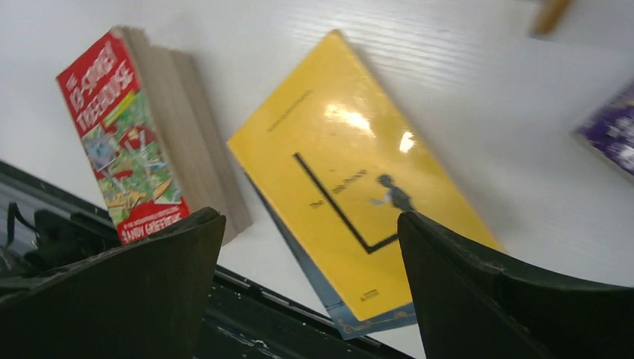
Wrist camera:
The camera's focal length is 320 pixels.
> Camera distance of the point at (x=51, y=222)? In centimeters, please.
46.9 cm, roughly.
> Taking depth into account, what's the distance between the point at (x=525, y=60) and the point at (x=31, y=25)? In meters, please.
They're about 0.544 m apart.
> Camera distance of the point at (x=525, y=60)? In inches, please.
Around 9.4 in.
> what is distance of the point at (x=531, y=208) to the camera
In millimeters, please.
Somewhere near 262 mm.
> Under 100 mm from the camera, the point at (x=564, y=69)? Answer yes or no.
no
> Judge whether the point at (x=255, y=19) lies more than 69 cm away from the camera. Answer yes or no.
no
